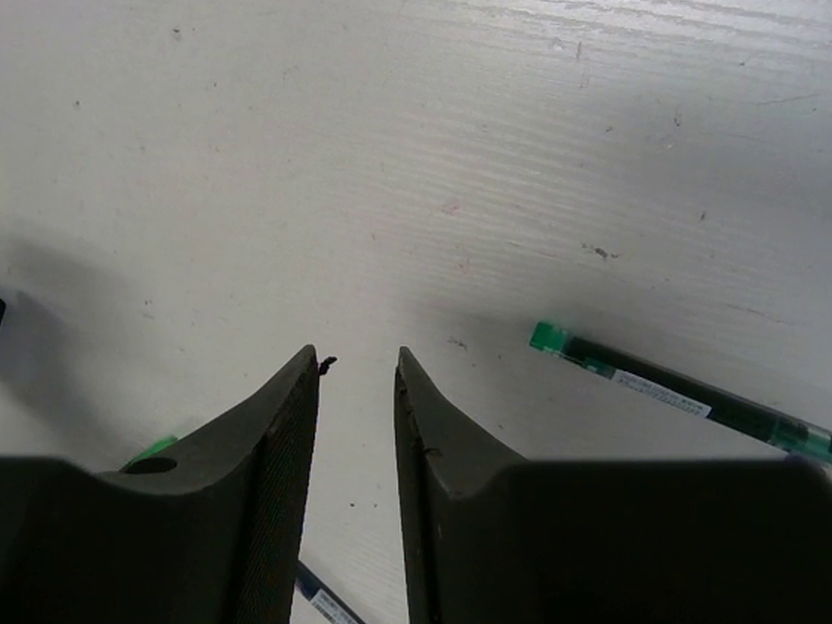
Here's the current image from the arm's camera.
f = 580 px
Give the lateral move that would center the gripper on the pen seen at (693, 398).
10.5 centimetres right.
